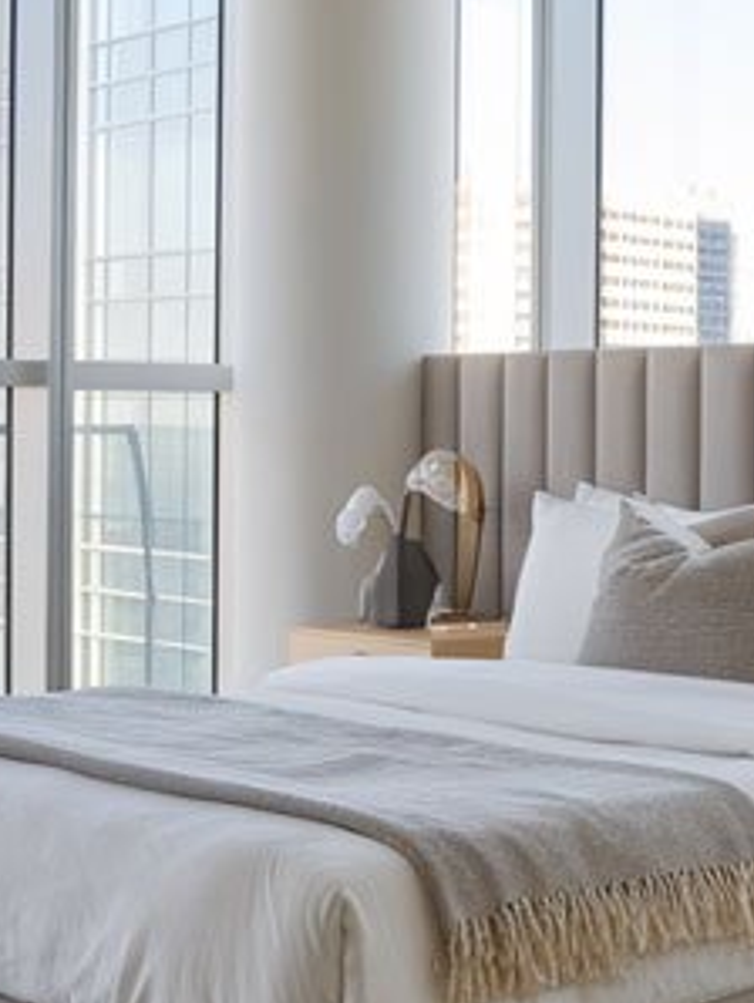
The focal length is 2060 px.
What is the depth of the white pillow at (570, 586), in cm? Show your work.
Edge pixels: (581, 487), (545, 664)
Real span ≈ 39.2 cm
Span in the image = sqrt((581 - 545)^2 + (664 - 487)^2) = 181 px
Distance from the camera = focal length * real span / span in the image = 2060 * 39.2 / 181 = 446.1 cm
